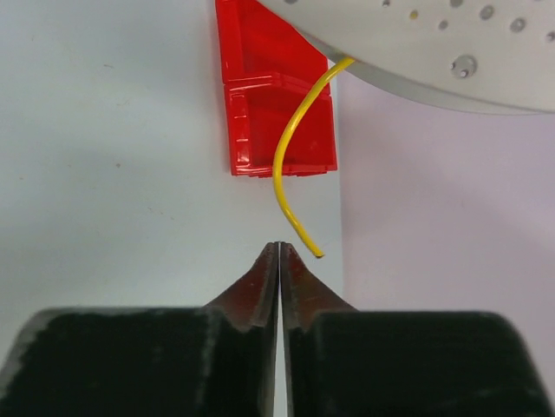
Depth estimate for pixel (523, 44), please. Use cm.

Depth: 9.9 cm.

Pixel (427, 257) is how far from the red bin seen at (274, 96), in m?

Roughly 0.382 m.

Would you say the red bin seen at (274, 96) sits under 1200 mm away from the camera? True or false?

true

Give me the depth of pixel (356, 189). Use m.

Estimated at 0.690 m.

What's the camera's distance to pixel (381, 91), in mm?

It's 663 mm away.

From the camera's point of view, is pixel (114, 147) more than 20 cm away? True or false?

true

